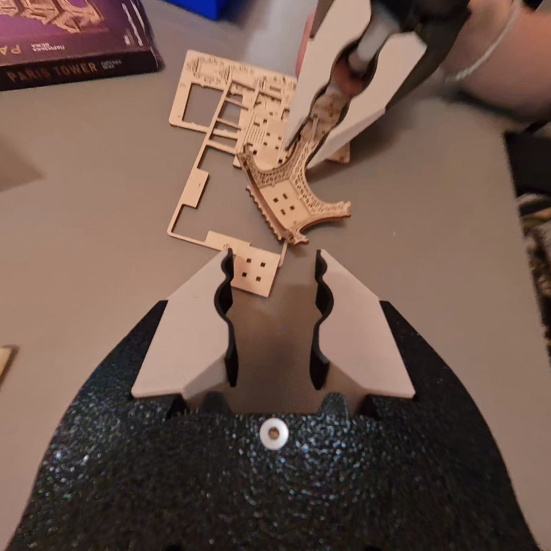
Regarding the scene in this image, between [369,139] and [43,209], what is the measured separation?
0.940 ft

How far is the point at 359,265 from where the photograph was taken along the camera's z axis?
0.649ft

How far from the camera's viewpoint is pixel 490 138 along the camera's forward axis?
0.901ft

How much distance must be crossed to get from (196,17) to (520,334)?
441 mm

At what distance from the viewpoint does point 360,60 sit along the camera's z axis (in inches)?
7.43

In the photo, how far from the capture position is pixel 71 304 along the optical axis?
0.492 ft

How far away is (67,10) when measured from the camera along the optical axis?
188 millimetres

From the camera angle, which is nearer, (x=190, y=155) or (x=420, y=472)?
(x=420, y=472)

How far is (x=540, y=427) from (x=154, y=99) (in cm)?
42.7

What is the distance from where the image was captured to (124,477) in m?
0.04

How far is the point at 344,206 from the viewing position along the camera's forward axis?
0.18 m

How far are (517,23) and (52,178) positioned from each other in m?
0.43

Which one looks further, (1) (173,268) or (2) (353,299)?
(1) (173,268)

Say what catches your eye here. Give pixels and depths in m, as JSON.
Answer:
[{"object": "punched-out wooden sheet", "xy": [203, 149], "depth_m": 0.193}]

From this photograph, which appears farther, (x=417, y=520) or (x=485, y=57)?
(x=485, y=57)

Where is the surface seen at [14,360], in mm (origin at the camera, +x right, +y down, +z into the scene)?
(-154, 50, 137)

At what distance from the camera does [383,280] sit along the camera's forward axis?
0.20 meters

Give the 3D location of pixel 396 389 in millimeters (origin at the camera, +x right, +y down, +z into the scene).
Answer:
(33, 31, 63)
